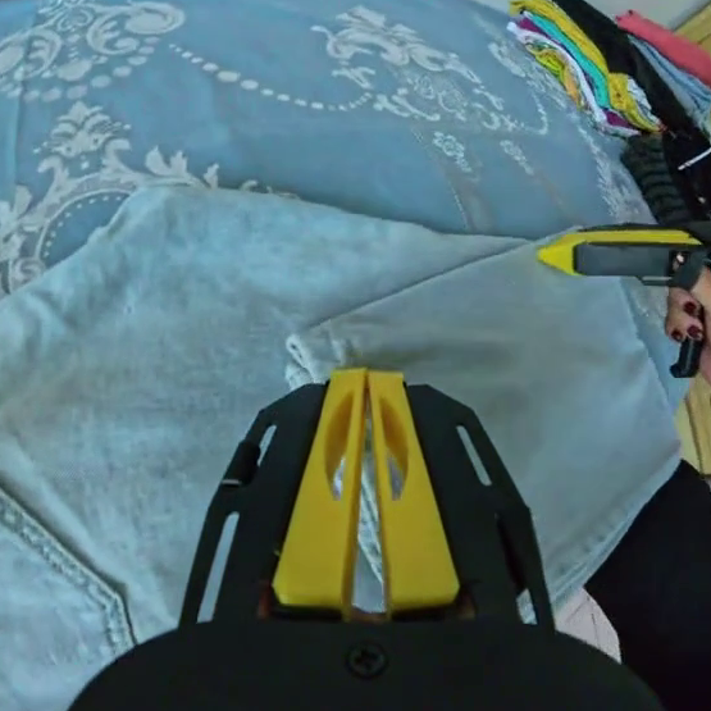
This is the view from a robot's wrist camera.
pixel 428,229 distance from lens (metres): 0.290
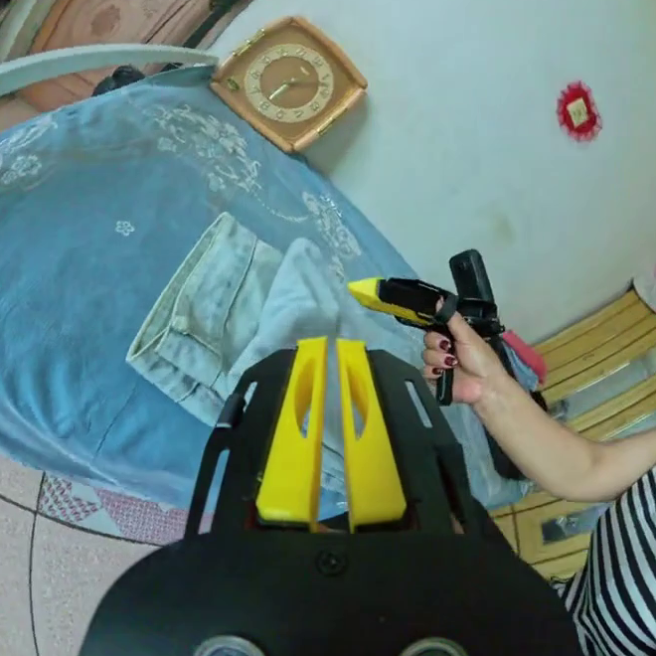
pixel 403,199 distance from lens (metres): 1.239
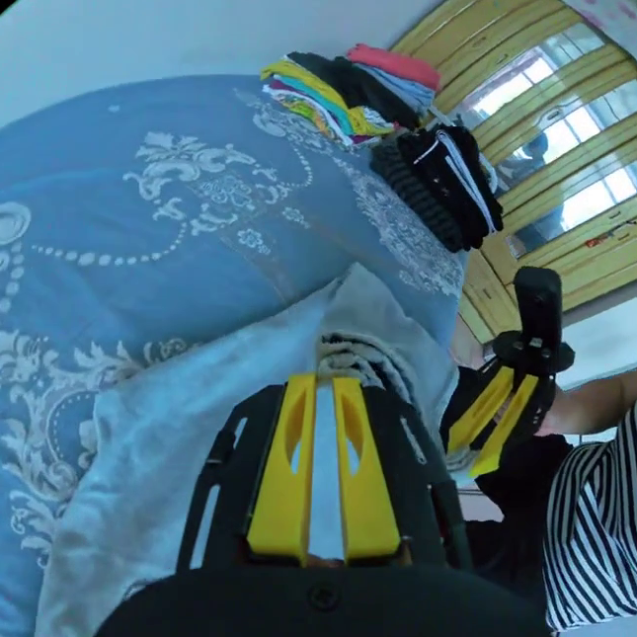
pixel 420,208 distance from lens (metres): 0.866
